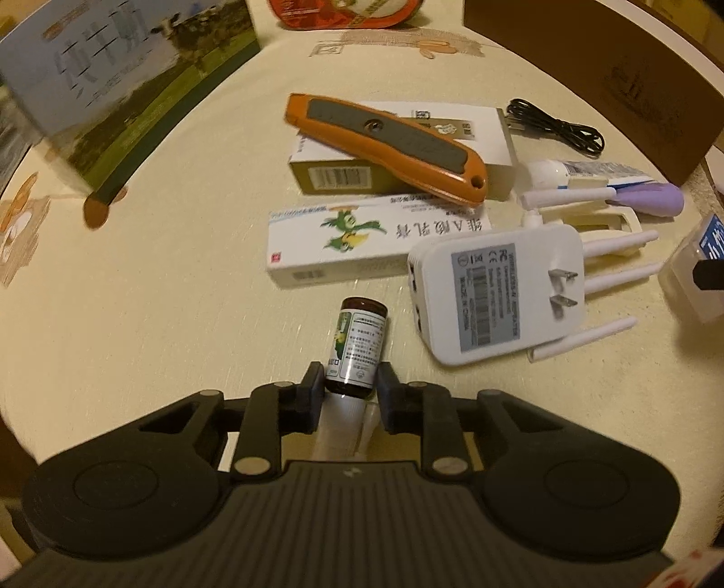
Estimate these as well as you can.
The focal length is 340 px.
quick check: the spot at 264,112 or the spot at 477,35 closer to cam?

The spot at 264,112

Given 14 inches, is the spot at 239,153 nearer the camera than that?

Yes

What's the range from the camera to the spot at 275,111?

10.9 inches

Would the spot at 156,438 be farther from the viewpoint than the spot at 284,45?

No

